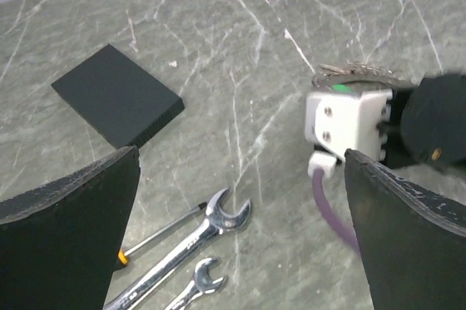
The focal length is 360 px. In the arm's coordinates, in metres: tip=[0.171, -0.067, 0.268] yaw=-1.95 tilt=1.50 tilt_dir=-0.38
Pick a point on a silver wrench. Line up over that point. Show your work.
Silver wrench: pixel (220, 222)
Going straight down, the gripper lands at: (254, 279)
Error right in the image ≈ -0.036 m
Error up in the image ≈ 0.056 m
Image right, in the arm's axes = (cos(yaw), sin(yaw)) = (cos(-1.95), sin(-1.95)) = (-0.370, -0.929)
Image up, in the arm's axes = (-sin(yaw), cos(yaw)) = (0.929, -0.370)
Move = error right · image right + error up · image up = -0.036 · (-0.370, -0.929) + 0.056 · (0.929, -0.370) = (0.065, 0.013) m
Goal = tip + move = (0.171, -0.067) + (0.065, 0.013) = (0.236, -0.054) m
Distance to move = √(0.065² + 0.013²) = 0.066 m
Lined up before moving (within 0.02 m)? 0.066 ≥ 0.02, so no
